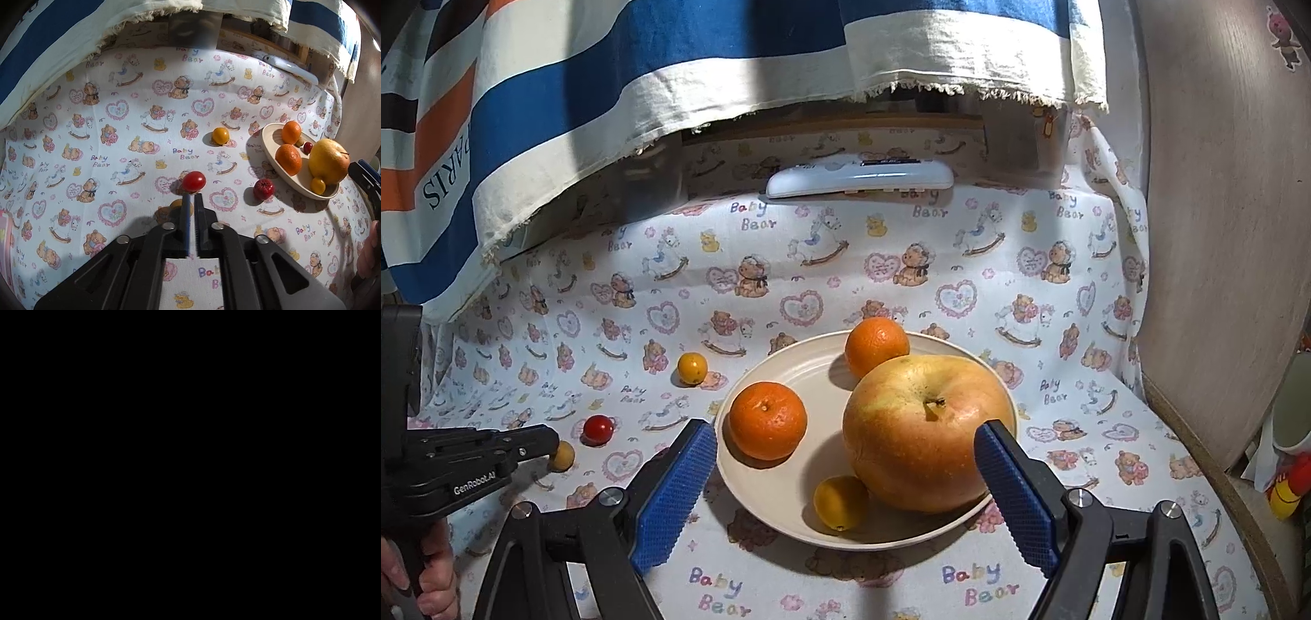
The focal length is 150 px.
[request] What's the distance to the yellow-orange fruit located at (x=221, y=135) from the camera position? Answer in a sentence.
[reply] The distance from the camera to the yellow-orange fruit located at (x=221, y=135) is 8.9 inches.
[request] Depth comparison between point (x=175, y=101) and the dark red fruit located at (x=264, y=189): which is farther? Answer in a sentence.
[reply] From the camera's viewpoint, the farther of point (x=175, y=101) and the dark red fruit located at (x=264, y=189) is point (x=175, y=101).
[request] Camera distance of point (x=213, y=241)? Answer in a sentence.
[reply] From the lens, point (x=213, y=241) is about 2.7 inches away.
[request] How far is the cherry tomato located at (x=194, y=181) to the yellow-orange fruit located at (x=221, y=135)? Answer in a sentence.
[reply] The 3D distance between the cherry tomato located at (x=194, y=181) and the yellow-orange fruit located at (x=221, y=135) comes to 3.9 inches.
